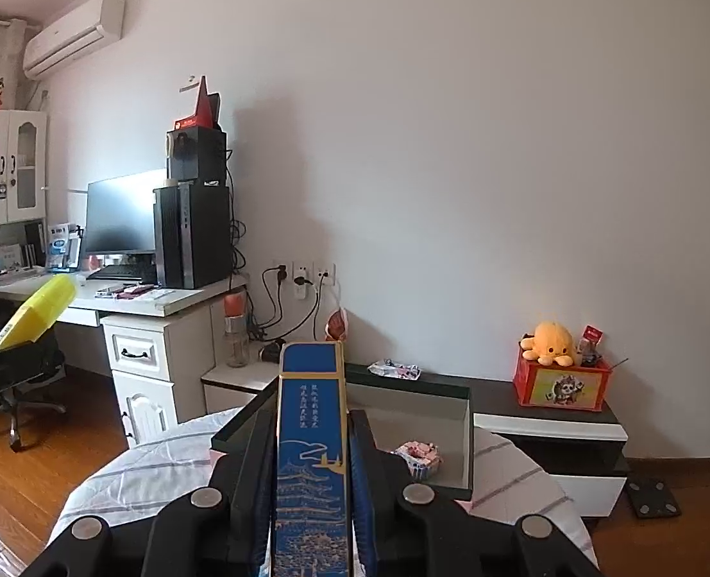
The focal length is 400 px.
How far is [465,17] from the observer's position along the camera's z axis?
48.21 inches

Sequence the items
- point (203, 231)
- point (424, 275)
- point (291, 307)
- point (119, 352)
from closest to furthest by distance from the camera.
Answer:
point (119, 352), point (203, 231), point (424, 275), point (291, 307)

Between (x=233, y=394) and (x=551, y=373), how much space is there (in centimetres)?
107.1

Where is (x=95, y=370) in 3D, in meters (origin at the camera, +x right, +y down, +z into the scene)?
(-1.529, 0.462, 1.948)

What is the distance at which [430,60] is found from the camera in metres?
1.295

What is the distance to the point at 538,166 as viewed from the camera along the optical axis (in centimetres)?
127.8

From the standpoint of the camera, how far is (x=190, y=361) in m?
1.220

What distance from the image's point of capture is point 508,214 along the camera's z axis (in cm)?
133.4

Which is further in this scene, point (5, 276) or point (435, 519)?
point (5, 276)

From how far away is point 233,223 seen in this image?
5.165 ft

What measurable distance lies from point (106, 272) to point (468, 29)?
1860 millimetres

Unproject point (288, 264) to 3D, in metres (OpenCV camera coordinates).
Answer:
(-0.262, -0.098, 1.552)

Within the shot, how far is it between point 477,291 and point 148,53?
6.202ft

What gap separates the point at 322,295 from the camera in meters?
1.536

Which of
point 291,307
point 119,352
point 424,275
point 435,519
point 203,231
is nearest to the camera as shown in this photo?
point 435,519

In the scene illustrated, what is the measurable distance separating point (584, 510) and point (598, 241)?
0.949 m

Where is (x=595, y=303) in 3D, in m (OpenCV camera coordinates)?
(0.916, 0.035, 1.301)

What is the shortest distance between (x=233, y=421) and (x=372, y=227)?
1114 mm

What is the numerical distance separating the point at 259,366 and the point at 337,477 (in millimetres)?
1354

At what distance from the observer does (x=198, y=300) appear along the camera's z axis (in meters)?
1.254

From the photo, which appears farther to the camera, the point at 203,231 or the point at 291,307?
the point at 291,307

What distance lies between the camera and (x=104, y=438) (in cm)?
146.5

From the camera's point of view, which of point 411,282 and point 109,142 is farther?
point 109,142
